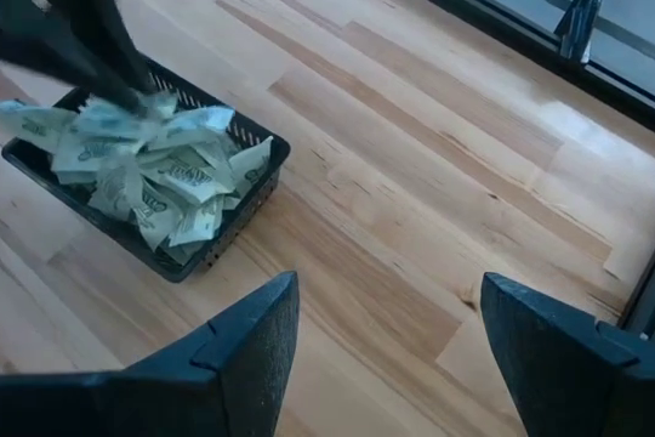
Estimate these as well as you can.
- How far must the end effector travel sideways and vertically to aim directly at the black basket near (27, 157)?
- Left by 0.230 m; up by 0.004 m
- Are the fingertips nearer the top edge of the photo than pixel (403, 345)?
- Yes
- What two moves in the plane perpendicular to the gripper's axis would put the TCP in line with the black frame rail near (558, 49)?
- Right by 0.168 m; up by 0.075 m
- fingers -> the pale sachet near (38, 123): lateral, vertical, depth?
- Left by 0.218 m; up by 0.025 m; forward by 0.159 m
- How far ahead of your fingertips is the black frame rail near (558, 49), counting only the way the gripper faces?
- 0.289 m
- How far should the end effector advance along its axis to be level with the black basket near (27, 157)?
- 0.157 m
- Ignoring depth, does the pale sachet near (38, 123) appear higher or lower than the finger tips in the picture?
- Higher
